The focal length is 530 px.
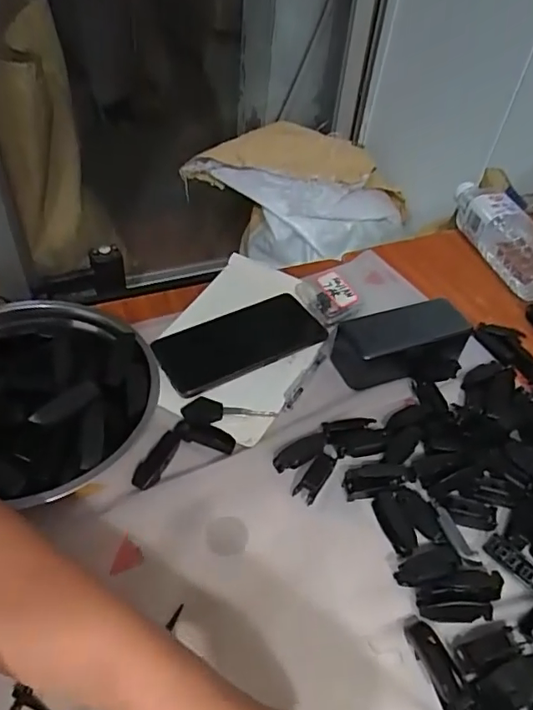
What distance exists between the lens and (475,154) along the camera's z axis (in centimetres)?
141.5

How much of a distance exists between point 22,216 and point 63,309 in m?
0.875

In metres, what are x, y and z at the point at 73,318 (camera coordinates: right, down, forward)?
(-0.174, -0.033, 0.479)

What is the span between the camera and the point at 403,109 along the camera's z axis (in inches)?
50.86

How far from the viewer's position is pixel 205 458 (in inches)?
17.39

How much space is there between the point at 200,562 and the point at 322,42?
44.92 inches

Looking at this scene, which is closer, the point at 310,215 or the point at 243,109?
the point at 310,215

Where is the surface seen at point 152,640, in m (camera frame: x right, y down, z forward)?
(-0.052, 0.130, 0.242)

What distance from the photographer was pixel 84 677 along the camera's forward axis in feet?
0.774

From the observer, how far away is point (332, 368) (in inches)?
20.42

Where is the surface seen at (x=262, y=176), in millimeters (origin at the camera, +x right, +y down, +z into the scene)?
(-8, -380, 1132)

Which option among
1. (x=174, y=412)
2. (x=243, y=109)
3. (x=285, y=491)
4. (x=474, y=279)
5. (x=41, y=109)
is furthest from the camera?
(x=243, y=109)

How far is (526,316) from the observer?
1.985ft

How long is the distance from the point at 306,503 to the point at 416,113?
1.186 meters

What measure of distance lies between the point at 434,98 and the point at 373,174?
0.344 meters

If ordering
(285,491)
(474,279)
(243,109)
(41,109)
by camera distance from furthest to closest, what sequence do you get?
(243,109) → (41,109) → (474,279) → (285,491)

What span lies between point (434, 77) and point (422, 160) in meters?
0.217

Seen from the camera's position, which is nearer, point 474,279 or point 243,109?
point 474,279

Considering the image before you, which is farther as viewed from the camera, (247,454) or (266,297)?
(266,297)

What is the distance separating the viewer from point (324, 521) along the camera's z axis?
16.54 inches

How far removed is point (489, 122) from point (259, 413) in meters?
1.225

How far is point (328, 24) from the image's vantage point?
109.6cm

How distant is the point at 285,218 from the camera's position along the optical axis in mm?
1138
